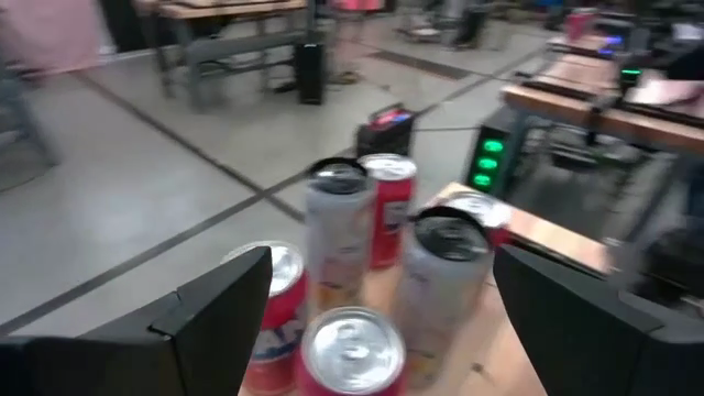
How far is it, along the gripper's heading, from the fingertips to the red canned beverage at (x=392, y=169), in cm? 25.4 cm
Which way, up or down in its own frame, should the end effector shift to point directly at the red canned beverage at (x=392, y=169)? down
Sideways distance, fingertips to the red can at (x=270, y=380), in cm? left: 7.5 cm
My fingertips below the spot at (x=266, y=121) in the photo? yes
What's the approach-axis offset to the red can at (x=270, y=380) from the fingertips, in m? 0.109 m
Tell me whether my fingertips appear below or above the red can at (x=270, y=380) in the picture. above
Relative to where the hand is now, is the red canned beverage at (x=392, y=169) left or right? right
